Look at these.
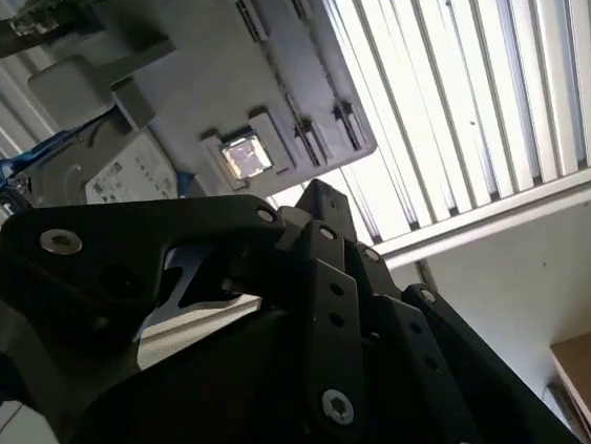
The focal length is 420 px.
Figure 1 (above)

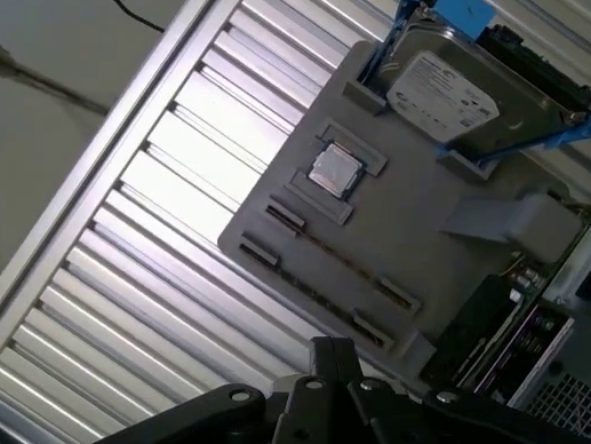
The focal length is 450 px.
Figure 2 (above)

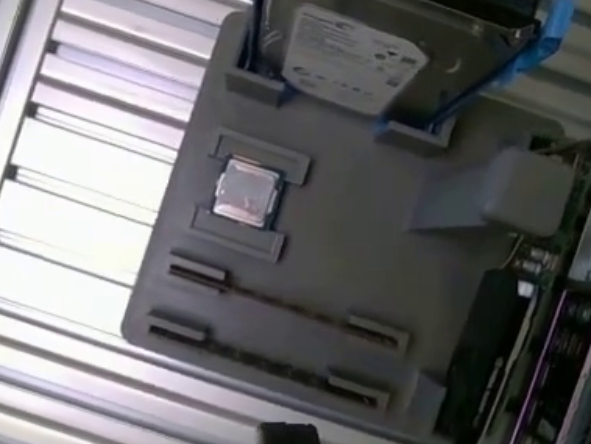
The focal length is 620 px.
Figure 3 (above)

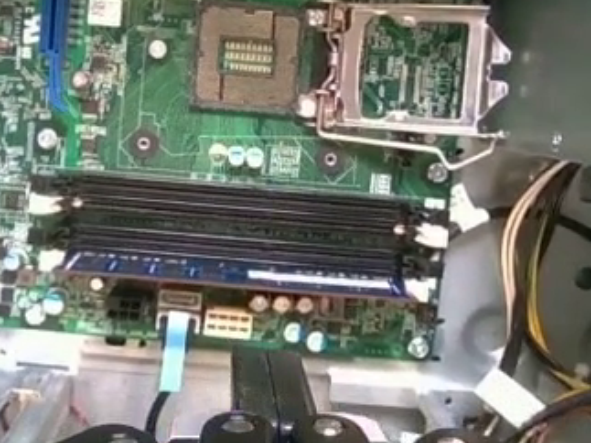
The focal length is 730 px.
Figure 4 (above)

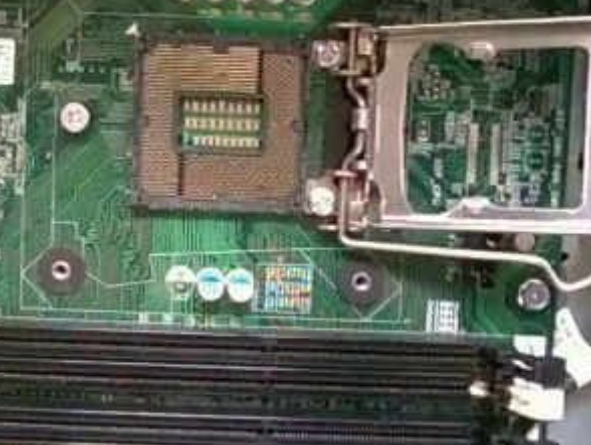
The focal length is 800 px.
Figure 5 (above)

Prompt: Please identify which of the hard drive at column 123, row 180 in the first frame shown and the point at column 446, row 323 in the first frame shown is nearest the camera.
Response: the point at column 446, row 323 in the first frame shown

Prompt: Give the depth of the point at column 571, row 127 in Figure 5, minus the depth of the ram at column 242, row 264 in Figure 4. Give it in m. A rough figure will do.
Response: -0.08 meters

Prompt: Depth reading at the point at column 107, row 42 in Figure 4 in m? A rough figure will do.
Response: 0.28 meters

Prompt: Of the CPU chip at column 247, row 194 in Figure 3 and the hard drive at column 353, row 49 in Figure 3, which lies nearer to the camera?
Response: the hard drive

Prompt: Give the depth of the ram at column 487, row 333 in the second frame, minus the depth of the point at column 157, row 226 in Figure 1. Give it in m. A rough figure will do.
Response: 0.21 meters

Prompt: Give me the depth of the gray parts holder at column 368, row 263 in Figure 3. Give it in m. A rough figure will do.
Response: 0.37 meters

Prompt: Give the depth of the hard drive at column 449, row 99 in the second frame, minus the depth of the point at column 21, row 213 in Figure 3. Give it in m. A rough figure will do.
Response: -0.08 meters

